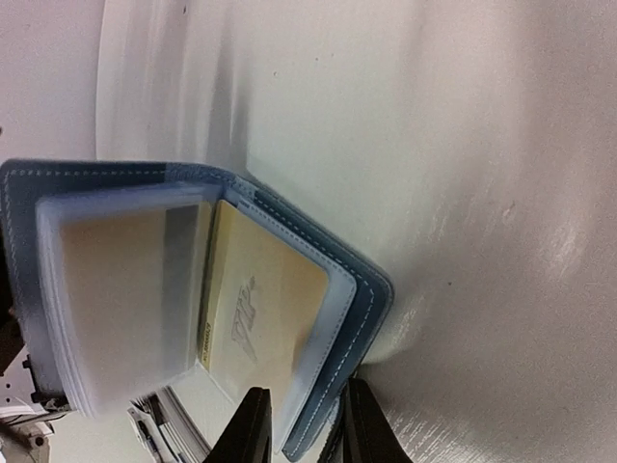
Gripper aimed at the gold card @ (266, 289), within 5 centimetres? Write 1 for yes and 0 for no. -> 1
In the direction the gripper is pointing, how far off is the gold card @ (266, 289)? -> 2.2 centimetres from the fingertips.
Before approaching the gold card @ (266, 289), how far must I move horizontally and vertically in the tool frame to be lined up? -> Go 1.0 centimetres to the left and 2.7 centimetres up.
